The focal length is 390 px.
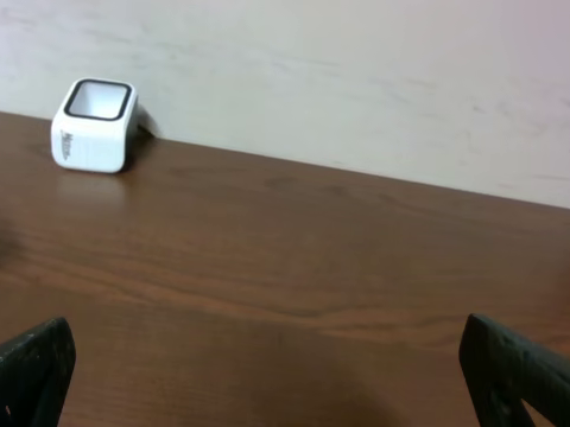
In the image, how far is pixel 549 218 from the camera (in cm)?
60.1

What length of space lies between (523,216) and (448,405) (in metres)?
0.410

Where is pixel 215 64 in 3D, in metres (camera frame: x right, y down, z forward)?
(-0.100, -0.213, 0.544)

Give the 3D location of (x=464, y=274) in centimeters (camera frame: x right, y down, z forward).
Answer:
(19.6, 6.7, 43.4)

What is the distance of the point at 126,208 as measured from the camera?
42.0cm

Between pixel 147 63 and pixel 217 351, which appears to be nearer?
pixel 217 351

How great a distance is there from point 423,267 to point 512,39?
1.131 feet

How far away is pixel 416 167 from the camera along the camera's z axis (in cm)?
62.3

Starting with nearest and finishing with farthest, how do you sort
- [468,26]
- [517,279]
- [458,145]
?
[517,279] < [468,26] < [458,145]

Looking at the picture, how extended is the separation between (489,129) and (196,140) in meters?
0.446

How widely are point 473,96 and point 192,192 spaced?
42.0 centimetres

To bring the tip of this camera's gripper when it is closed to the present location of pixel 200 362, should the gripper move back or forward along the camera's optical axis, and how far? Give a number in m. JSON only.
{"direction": "forward", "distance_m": 0.179}

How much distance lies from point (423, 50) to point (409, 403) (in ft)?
1.485

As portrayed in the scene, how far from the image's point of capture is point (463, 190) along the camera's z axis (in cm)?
63.6

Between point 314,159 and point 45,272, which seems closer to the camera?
point 45,272

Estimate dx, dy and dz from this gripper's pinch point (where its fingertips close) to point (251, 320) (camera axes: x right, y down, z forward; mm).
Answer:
(-22, 54, 222)

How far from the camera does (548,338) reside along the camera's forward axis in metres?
0.368

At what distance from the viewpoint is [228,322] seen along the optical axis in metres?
0.310

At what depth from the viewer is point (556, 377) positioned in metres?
0.069

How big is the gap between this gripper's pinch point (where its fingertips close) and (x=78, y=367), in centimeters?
21.7

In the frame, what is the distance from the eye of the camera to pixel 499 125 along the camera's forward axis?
0.587 metres

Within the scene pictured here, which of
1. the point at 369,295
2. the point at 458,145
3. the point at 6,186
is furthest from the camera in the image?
the point at 458,145

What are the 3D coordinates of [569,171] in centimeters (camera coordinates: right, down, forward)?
(44.2, -6.6, 62.4)

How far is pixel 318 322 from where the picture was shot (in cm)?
33.0

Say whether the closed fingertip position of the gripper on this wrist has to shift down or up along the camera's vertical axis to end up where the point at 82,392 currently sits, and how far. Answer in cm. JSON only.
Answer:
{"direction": "down", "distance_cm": 8.0}

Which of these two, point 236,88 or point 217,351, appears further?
point 236,88

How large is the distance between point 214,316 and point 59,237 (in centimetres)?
17.5
